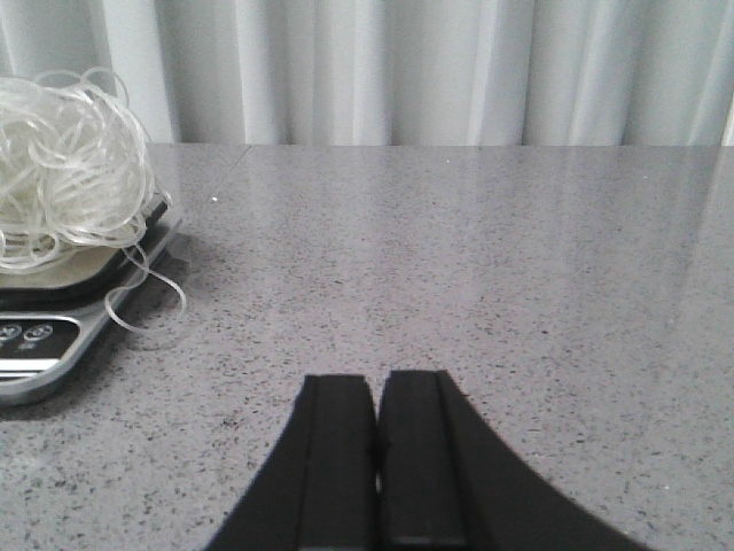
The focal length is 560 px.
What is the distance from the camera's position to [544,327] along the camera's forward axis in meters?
0.315

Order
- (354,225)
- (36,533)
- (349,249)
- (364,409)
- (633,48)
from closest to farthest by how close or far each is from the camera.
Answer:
(364,409) → (36,533) → (349,249) → (354,225) → (633,48)

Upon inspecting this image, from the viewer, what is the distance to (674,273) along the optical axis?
375 millimetres

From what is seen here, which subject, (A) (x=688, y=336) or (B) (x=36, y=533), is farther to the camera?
(A) (x=688, y=336)

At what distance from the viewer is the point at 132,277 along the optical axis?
32.8 centimetres

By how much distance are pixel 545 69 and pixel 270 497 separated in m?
0.700

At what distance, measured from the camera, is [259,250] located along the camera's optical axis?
0.406 meters

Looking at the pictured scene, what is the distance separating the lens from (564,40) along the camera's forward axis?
663mm

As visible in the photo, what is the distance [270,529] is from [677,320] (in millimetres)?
315

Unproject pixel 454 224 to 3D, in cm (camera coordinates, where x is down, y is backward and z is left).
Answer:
(-3.0, -45.3, -7.3)

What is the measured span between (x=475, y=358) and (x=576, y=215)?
23.7 centimetres

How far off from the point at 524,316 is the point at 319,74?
460 mm

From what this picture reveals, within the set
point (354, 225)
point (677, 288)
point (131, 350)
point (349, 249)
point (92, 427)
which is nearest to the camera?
point (92, 427)

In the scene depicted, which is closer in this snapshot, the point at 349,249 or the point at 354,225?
the point at 349,249

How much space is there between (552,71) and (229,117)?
15.81 inches

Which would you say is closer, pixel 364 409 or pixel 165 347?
pixel 364 409

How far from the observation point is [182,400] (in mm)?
258

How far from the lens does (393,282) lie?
0.363 meters

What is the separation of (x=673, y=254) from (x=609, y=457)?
23.0 centimetres

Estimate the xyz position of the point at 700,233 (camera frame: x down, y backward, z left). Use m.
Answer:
(-0.022, -0.437, -0.258)

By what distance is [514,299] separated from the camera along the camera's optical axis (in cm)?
34.4

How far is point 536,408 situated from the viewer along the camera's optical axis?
10.00 inches

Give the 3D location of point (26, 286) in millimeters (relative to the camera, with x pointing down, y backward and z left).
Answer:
(12, -278, 164)
